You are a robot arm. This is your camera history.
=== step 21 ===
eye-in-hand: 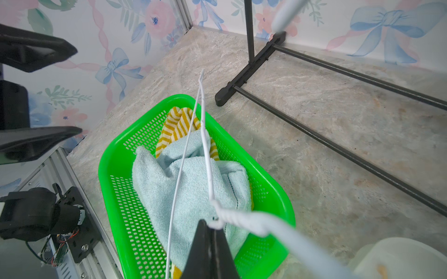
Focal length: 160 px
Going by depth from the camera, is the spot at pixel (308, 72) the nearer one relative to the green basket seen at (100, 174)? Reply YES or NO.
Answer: NO
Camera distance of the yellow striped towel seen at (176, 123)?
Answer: 383 millimetres
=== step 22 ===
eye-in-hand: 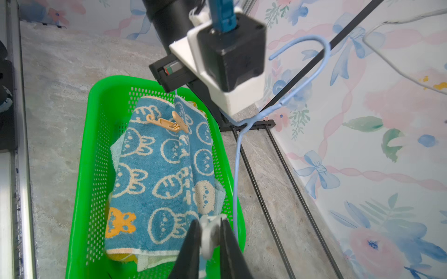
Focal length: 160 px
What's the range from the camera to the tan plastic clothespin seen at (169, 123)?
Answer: 265 millimetres
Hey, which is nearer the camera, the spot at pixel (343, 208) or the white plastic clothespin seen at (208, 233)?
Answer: the white plastic clothespin seen at (208, 233)
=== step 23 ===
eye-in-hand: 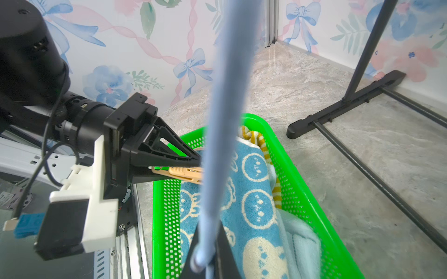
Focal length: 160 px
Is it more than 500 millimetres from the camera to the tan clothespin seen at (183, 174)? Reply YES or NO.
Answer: NO
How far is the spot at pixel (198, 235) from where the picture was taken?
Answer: 78 millimetres
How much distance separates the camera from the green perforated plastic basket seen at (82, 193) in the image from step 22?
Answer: 209 millimetres
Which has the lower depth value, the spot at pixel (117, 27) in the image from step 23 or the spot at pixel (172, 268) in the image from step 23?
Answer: the spot at pixel (172, 268) in the image from step 23
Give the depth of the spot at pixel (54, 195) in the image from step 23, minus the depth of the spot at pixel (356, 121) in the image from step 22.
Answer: -376 millimetres
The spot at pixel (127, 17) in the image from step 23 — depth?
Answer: 458 millimetres
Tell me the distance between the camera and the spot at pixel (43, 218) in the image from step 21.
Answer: 323 millimetres
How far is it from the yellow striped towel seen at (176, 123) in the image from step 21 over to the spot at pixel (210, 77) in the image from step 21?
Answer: 230 millimetres
